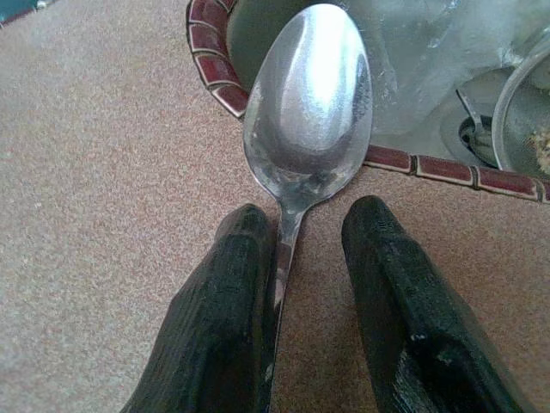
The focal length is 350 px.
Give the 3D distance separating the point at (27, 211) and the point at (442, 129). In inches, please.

12.8 inches

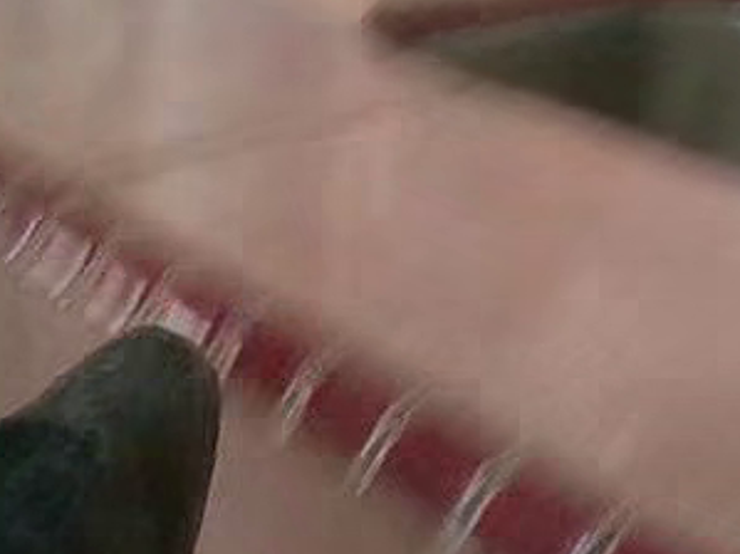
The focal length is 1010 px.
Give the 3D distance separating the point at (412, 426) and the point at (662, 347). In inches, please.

2.2 inches

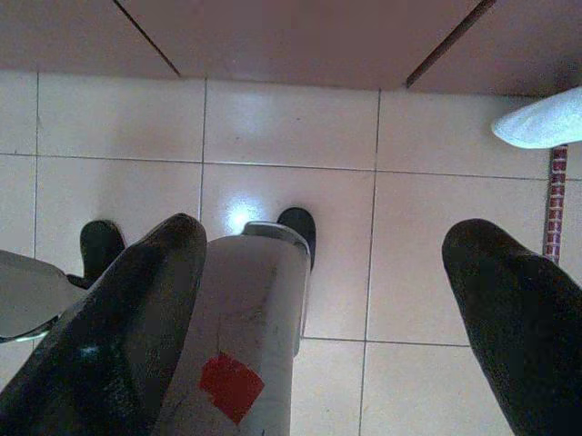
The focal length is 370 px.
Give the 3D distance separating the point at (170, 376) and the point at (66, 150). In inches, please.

25.7 inches

